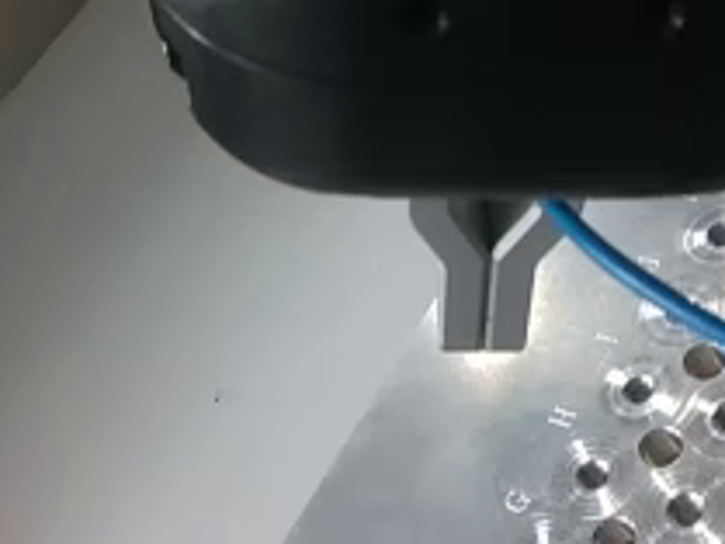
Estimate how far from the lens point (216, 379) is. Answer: Seen from the camera, point (216, 379) lies at a depth of 139.2 centimeters.
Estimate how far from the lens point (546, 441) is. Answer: Seen from the camera, point (546, 441) lies at a depth of 21.3 centimeters.
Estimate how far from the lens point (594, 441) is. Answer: Seen from the camera, point (594, 441) lies at a depth of 20.7 centimeters.
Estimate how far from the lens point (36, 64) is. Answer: Seen from the camera, point (36, 64) lies at a depth of 240.2 centimeters.
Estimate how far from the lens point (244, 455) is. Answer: Seen from the camera, point (244, 455) lies at a depth of 128.4 centimeters.
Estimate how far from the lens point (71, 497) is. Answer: Seen from the camera, point (71, 497) lies at a depth of 141.2 centimeters.
